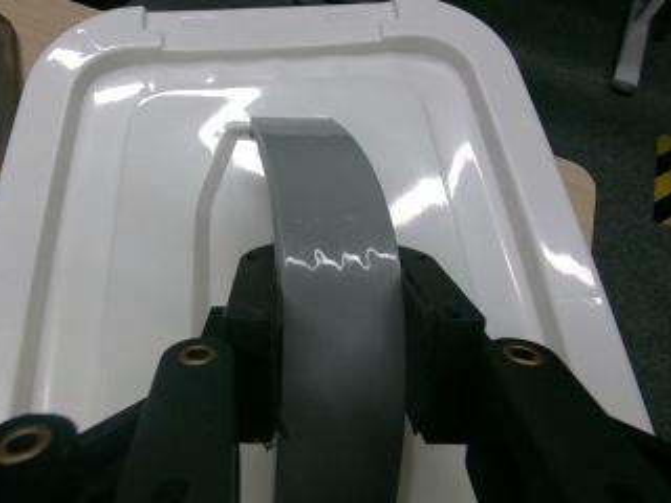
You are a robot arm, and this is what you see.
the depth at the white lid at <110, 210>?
Approximately 15.7 cm
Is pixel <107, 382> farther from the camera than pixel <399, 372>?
Yes
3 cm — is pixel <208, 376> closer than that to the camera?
No
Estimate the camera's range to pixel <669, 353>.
Approximately 106.6 cm
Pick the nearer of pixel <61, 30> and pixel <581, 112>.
Pixel <61, 30>
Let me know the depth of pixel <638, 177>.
Approximately 133.9 cm
